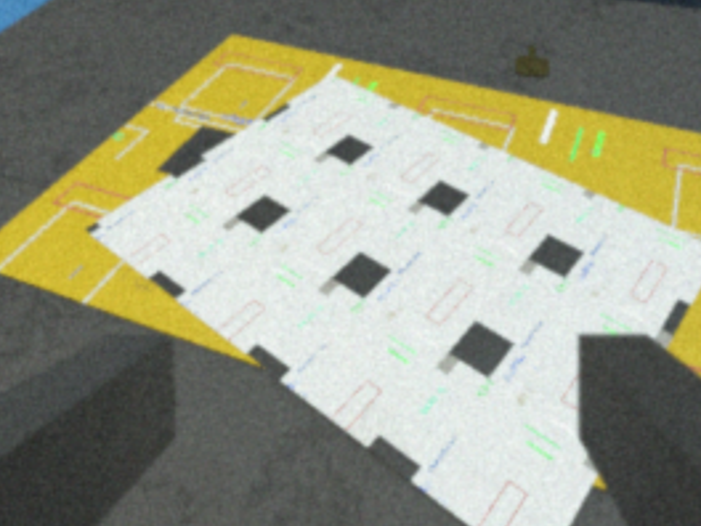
Between the key at <532, 65> and the spot at <635, 219>, the one that comes first in depth is the spot at <635, 219>.
The spot at <489, 285> has a depth from the camera of 35 cm.
The z-distance from the camera to the spot at <561, 27> is 53 cm.
Out of the spot at <564, 288> and the spot at <115, 168>, the one further from the camera is the spot at <115, 168>.
In this photo, of the spot at <436, 266> and the spot at <290, 88>, the more distant one is the spot at <290, 88>.
The direct distance between the key at <532, 65> and the spot at <635, 219> works out to 18 cm.
